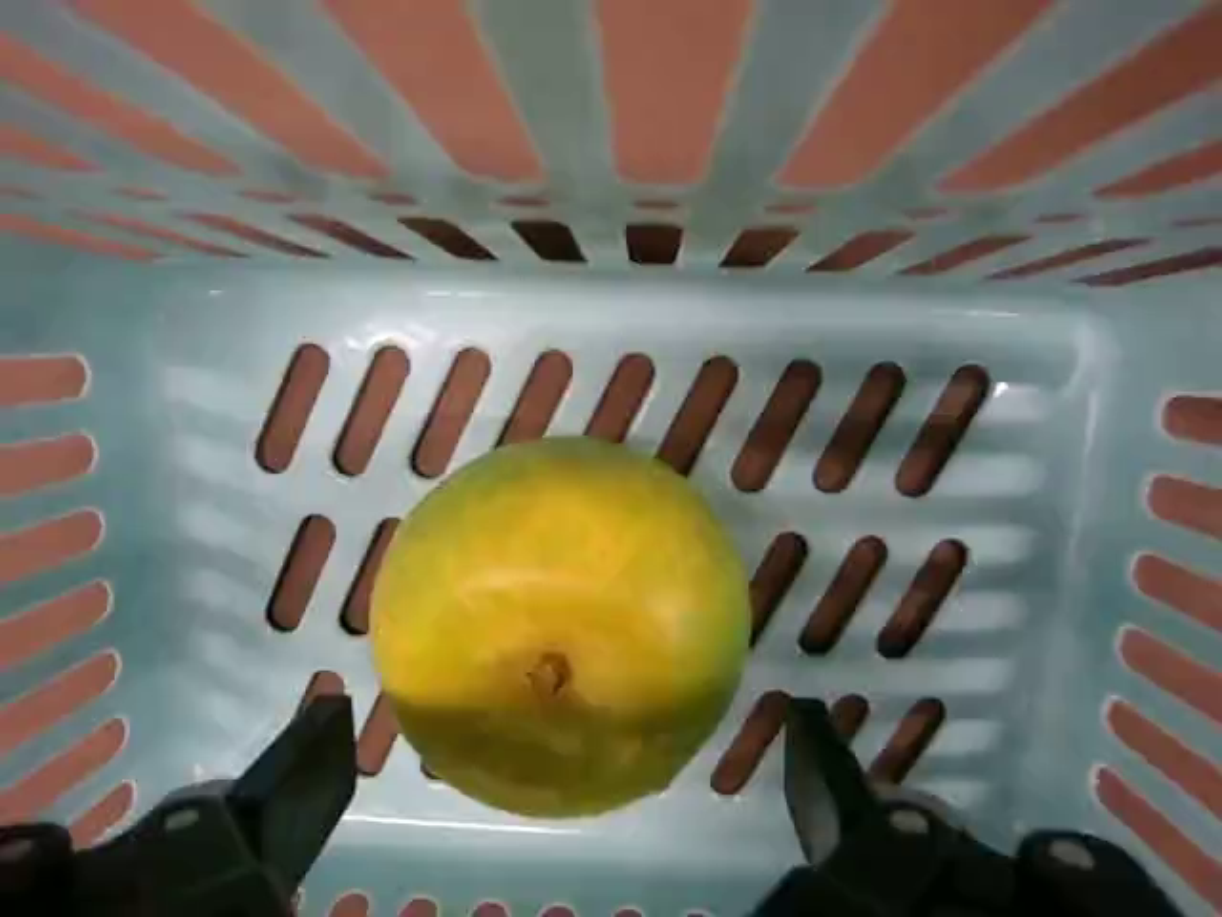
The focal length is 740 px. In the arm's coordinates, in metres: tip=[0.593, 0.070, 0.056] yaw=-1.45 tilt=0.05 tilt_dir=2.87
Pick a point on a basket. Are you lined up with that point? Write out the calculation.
Basket: at (936, 358)
Going straight down, the gripper lands at: (575, 709)
Gap right in the image ≈ 0.090 m
Gap up in the image ≈ 0.073 m
Image right, in the arm's axes = (cos(yaw), sin(yaw)) = (cos(-1.45), sin(-1.45)) = (0.121, -0.993)
Image up, in the arm's axes = (-sin(yaw), cos(yaw)) = (0.993, 0.121)
Move = gap right × image right + gap up × image up = 0.090 × (0.121, -0.993) + 0.073 × (0.993, 0.121) = (0.083, -0.081) m
Goal = tip + move = (0.593, 0.070) + (0.083, -0.081) = (0.676, -0.011) m
Length of the move = √(0.083² + (-0.081)²) = 0.116 m
Lined up (within 0.02 m)? 0.116 ≥ 0.02, so no
